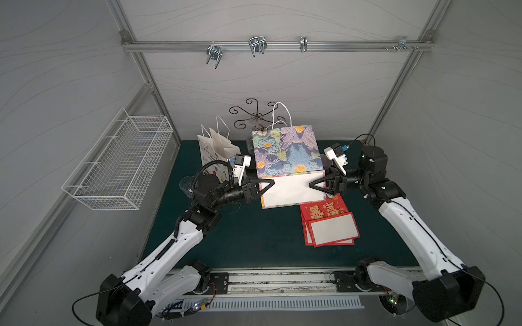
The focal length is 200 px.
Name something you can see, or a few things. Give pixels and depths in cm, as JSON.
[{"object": "red RICH paper bag", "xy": [307, 228], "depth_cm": 87.3}, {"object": "slotted cable duct", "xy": [190, 304], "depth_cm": 71.2}, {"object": "aluminium top rail", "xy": [271, 45], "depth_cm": 80.2}]
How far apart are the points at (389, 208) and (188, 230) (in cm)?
51.5
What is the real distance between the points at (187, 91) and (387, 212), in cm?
98.8
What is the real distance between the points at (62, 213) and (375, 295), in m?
1.021
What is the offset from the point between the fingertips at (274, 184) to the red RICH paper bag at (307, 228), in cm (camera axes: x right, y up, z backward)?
15.5, -22.6, -24.6
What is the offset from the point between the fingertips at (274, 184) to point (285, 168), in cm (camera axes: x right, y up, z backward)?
3.5, 5.0, 0.2
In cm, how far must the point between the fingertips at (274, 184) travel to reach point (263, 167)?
6.3
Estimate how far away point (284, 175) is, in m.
0.624
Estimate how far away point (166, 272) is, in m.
0.465
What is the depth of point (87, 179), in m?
0.589
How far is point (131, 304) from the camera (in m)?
0.375
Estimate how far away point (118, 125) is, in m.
0.739
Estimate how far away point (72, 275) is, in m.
0.572
